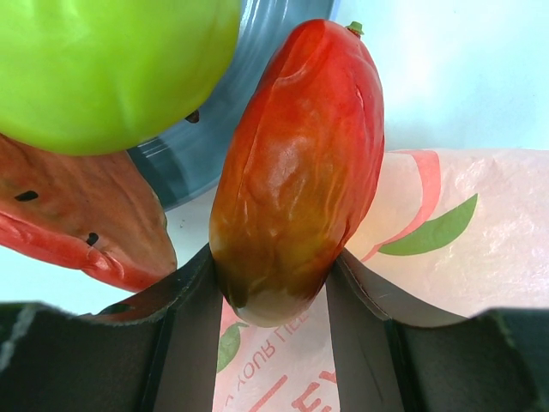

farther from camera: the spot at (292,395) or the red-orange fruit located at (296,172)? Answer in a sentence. Measured from the camera, the farther of the spot at (292,395) and the red-orange fruit located at (296,172) is the spot at (292,395).
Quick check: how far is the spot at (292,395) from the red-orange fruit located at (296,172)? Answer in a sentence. The real-world distance between the spot at (292,395) and the red-orange fruit located at (296,172) is approximately 121 millimetres.
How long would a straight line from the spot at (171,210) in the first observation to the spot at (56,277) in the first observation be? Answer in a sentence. From the spot at (171,210) in the first observation to the spot at (56,277) in the first observation it is 70 millimetres.
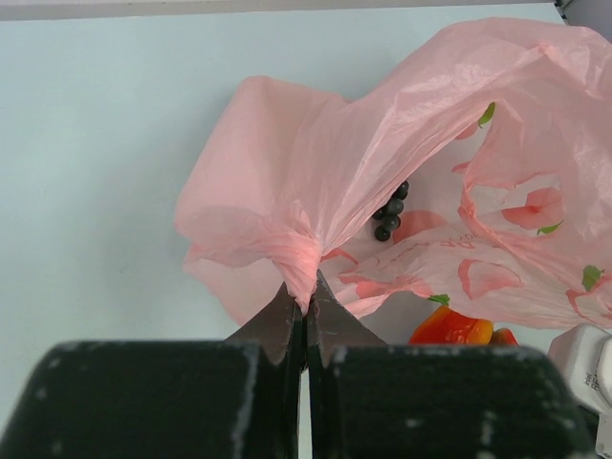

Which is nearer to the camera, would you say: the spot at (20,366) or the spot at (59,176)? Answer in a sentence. Comparing how far the spot at (20,366) and the spot at (59,176) are from the camera, the nearer is the spot at (20,366).
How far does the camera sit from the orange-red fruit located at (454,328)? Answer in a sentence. From the lens, the orange-red fruit located at (454,328) is about 330 millimetres away.
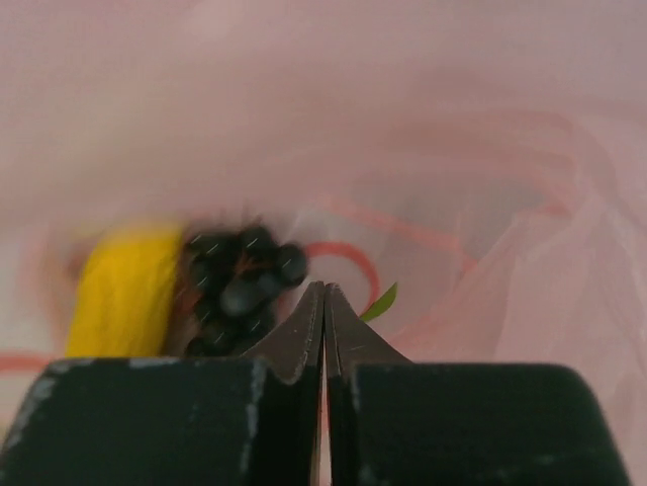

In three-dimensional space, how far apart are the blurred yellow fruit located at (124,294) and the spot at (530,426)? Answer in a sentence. From the blurred yellow fruit located at (124,294) to the spot at (530,426) it is 207 millimetres.
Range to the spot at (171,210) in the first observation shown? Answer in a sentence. The spot at (171,210) in the first observation shown is at a depth of 178 millimetres.
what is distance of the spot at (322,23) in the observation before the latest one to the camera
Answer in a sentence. The spot at (322,23) in the observation before the latest one sits 502 millimetres from the camera.
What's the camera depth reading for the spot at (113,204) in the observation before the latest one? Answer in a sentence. The spot at (113,204) in the observation before the latest one has a depth from the camera of 356 millimetres.
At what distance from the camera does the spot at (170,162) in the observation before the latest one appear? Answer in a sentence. The depth of the spot at (170,162) in the observation before the latest one is 384 millimetres.
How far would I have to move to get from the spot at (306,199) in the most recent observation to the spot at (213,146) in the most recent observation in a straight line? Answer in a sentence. From the spot at (306,199) in the most recent observation to the spot at (213,146) in the most recent observation it is 61 millimetres.
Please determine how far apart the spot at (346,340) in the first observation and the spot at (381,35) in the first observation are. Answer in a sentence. A string stretched from the spot at (346,340) in the first observation to the spot at (381,35) in the first observation would measure 151 millimetres.
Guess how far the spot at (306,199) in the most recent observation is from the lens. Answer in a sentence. Along the camera's viewing axis, the spot at (306,199) in the most recent observation is 227 millimetres out.
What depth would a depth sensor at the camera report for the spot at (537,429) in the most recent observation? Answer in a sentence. The z-distance from the camera to the spot at (537,429) in the most recent observation is 30 millimetres.
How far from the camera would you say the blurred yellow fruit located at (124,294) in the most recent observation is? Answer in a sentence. The depth at the blurred yellow fruit located at (124,294) in the most recent observation is 201 millimetres.
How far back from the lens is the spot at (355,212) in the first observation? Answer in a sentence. By my estimate, the spot at (355,212) in the first observation is 113 millimetres from the camera.
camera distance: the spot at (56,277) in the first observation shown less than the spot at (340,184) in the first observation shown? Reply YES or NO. NO.
